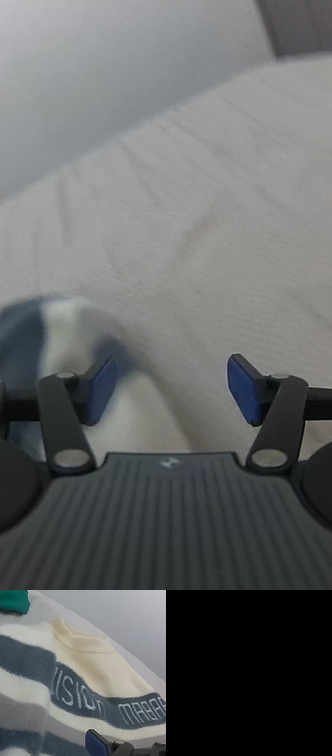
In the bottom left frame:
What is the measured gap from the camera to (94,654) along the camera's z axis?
0.445m

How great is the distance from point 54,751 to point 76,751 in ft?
0.103

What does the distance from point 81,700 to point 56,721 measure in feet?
0.252

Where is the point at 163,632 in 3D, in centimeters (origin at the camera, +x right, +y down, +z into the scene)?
(89.5, -45.6, 185.7)

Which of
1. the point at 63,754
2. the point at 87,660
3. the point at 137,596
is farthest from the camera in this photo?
the point at 137,596

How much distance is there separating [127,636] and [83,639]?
1.541 m

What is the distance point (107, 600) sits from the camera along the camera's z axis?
1728mm

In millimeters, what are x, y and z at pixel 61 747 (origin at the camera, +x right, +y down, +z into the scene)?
(-23, 87, 201)

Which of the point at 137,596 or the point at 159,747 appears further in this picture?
the point at 137,596

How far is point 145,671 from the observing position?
0.698m

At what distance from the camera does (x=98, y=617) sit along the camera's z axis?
1.808 metres

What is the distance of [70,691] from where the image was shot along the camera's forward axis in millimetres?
295

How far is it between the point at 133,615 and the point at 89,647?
1533mm

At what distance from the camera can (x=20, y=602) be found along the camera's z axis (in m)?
0.499

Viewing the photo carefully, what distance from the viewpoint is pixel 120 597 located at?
5.610 feet

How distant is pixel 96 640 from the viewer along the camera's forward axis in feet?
1.561

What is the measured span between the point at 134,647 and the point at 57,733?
6.128 feet

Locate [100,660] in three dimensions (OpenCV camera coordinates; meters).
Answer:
(0.041, -0.029, 0.433)

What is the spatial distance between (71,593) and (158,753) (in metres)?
1.812

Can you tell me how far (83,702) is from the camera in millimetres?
294

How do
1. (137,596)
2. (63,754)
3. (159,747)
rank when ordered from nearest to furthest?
(159,747) → (63,754) → (137,596)
